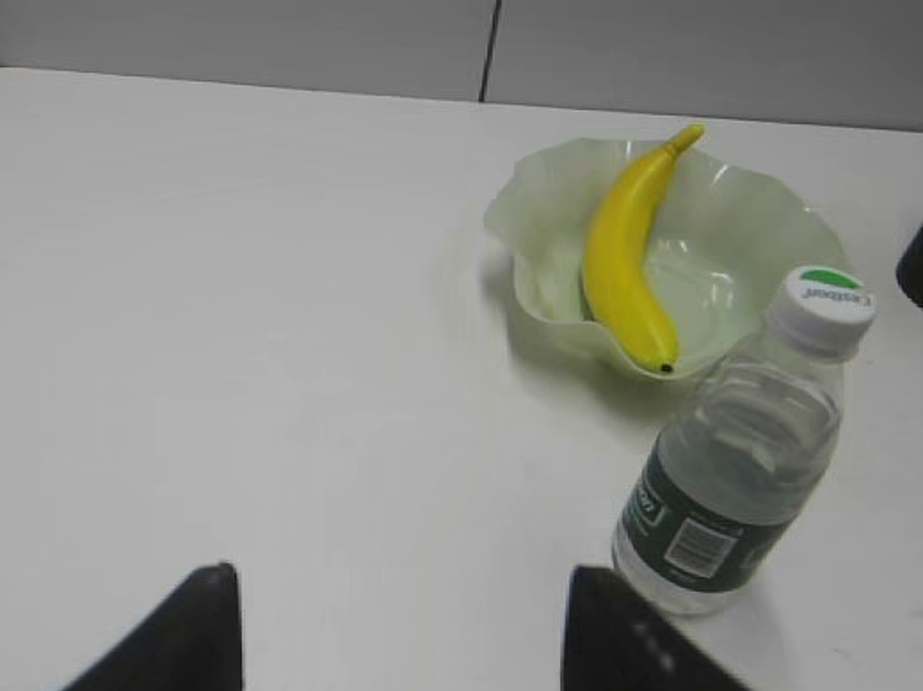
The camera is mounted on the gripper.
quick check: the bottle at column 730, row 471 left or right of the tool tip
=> Right.
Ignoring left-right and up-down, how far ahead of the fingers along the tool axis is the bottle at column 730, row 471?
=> 20.2 cm.
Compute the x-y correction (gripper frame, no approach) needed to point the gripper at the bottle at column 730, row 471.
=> Right 12.8 cm, down 7.1 cm.
